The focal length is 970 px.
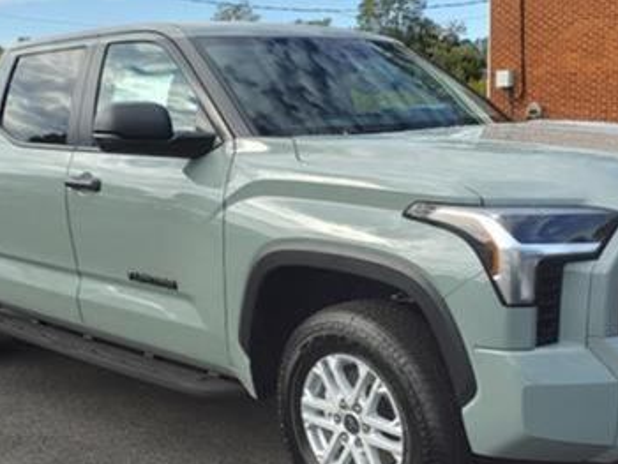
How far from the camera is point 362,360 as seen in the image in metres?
3.29

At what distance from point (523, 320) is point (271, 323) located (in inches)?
47.3

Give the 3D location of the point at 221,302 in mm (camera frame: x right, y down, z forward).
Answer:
(-342, 278, 3785)

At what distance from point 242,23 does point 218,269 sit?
1.31 metres

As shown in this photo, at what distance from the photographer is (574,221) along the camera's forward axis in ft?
9.46

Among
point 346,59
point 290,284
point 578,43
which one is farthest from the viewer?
point 578,43

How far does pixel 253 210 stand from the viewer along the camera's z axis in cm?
361

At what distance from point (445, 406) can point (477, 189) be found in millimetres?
706

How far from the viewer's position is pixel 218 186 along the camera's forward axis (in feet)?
12.4

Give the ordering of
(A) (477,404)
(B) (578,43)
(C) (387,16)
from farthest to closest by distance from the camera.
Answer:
(C) (387,16)
(B) (578,43)
(A) (477,404)

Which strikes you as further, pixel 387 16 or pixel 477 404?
pixel 387 16

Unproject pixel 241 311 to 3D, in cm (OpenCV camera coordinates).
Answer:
(-26, 30, 369)

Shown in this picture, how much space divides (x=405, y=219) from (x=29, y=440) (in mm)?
2430

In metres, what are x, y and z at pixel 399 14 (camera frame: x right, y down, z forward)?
(6.20, -14.75, 66.49)

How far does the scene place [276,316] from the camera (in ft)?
12.3

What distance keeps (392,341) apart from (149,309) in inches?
54.4

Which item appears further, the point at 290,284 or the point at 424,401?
the point at 290,284

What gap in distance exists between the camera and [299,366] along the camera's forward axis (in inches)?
138

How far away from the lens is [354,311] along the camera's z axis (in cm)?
336

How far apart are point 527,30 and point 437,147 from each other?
15.2 m

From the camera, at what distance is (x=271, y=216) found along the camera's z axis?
3535mm

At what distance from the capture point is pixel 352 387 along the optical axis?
3.40m

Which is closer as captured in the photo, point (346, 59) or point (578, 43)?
point (346, 59)
